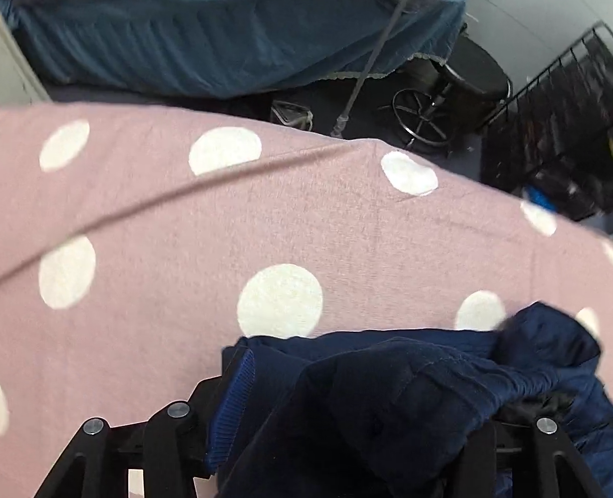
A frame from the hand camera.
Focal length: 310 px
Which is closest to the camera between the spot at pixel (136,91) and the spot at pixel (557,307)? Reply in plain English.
The spot at pixel (557,307), by the look of it.
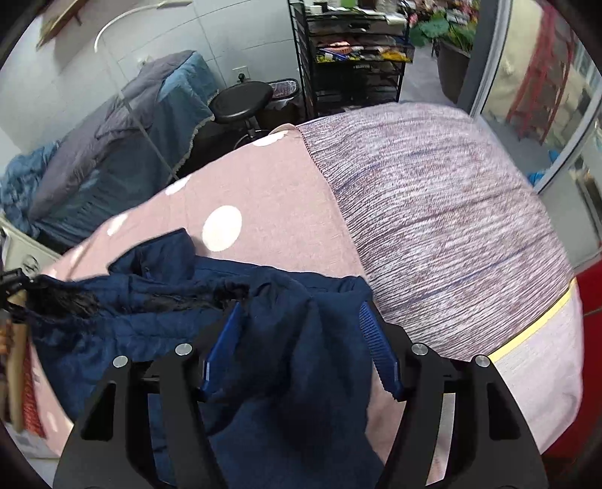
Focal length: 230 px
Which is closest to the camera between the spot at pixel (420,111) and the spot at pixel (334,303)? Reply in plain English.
The spot at pixel (334,303), by the look of it.
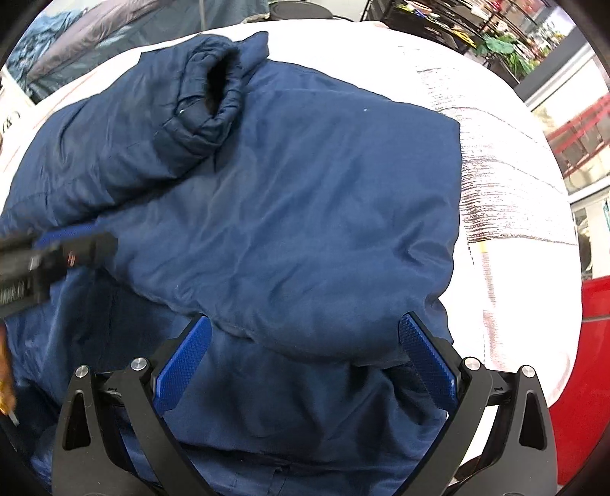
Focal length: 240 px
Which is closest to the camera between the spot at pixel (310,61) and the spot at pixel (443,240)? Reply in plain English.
The spot at pixel (443,240), by the look of it.
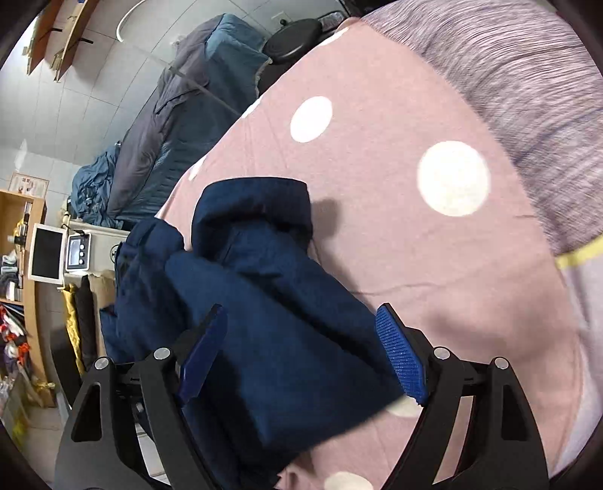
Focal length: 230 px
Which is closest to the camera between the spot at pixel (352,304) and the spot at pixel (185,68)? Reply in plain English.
The spot at pixel (352,304), by the look of it.
